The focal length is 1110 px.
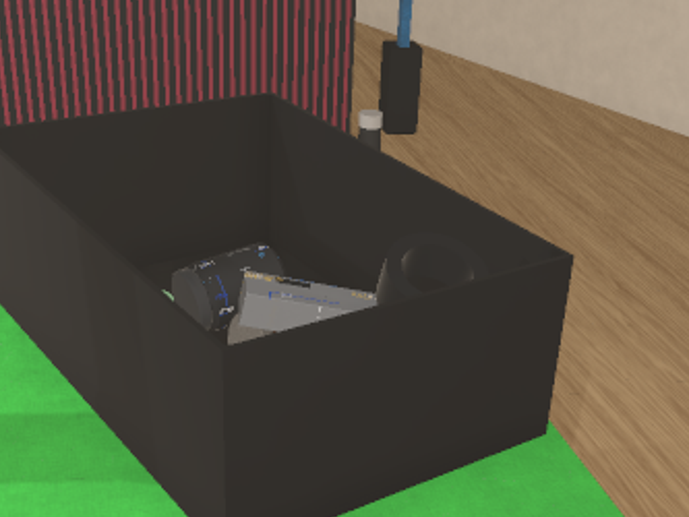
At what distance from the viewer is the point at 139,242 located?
5.028ft

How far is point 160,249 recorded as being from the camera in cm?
155.4

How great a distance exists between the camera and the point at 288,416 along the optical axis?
981mm

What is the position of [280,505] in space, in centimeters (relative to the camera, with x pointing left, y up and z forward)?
(6.0, -22.8, 101.8)

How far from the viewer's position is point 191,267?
3.988 ft

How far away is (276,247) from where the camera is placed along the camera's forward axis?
5.339 ft

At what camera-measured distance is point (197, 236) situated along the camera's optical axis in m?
1.580

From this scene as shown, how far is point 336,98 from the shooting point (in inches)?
77.07

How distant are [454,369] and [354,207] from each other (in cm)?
40.7

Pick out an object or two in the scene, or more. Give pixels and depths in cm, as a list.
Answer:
- jar [222,284]: 119.7 cm

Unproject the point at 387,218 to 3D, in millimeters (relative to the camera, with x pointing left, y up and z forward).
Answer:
(-54, 49, 1380)

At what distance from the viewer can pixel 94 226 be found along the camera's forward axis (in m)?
1.486
